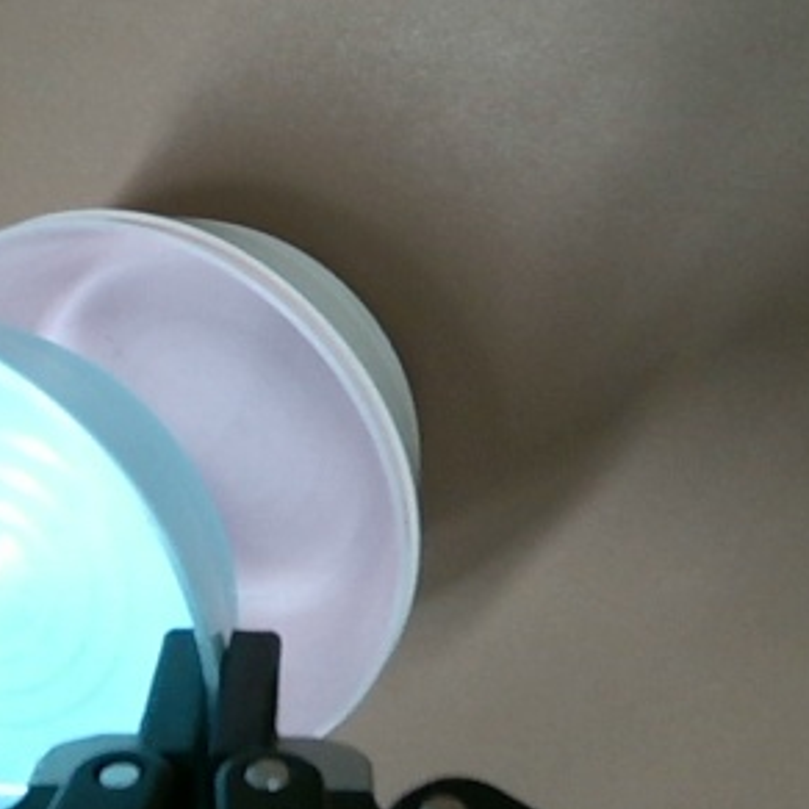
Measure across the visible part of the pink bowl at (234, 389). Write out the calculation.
True size ≈ 11.4 cm
Opposite edges: (56, 213), (409, 611)
Size in pixels = √((409 - 56)² + (611 - 213)²) = 532 px
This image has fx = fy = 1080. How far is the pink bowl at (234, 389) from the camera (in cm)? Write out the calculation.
Depth = focal length · true size / size in pixels = 1080 · 11.4 / 532 = 23.1 cm
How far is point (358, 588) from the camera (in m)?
0.241
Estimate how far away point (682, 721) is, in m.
0.237
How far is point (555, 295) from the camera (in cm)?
22.3
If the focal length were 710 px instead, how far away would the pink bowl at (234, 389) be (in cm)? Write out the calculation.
Depth = focal length · true size / size in pixels = 710 · 11.4 / 532 = 15.2 cm
